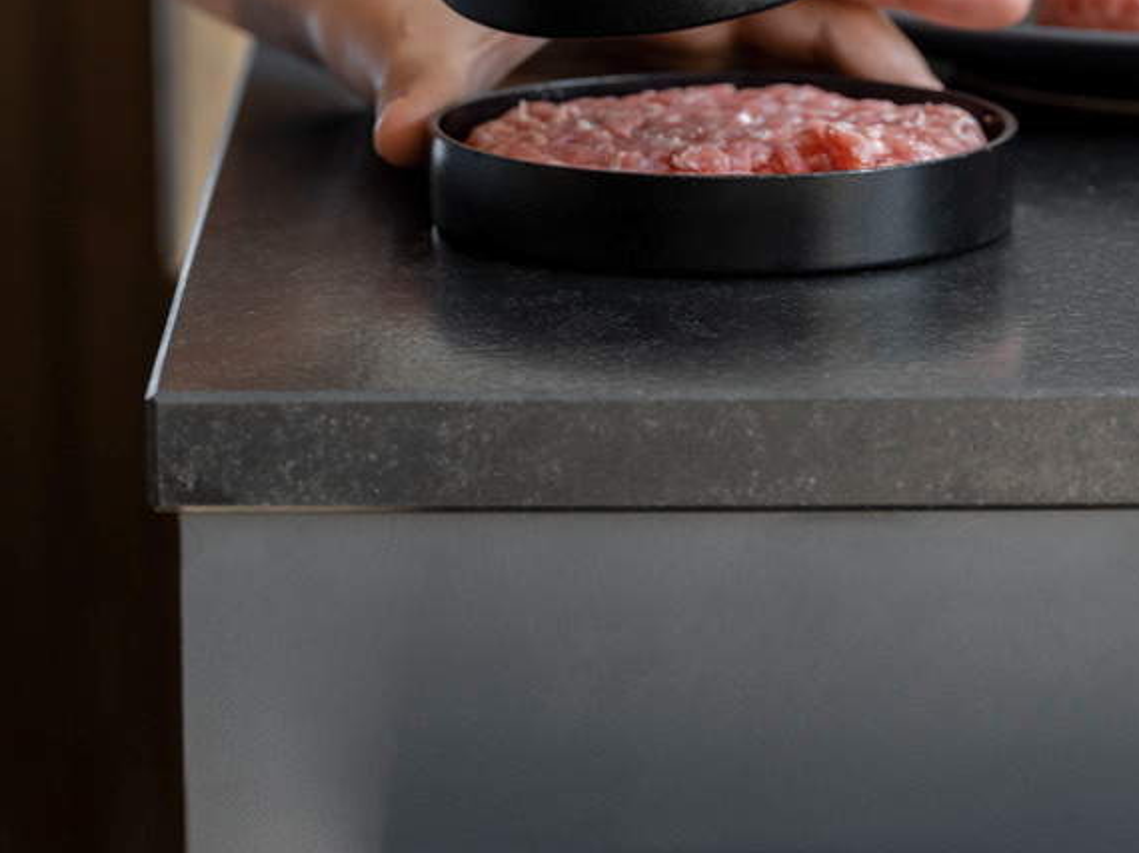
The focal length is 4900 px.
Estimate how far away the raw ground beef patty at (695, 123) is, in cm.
97.3
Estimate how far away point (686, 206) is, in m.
0.945
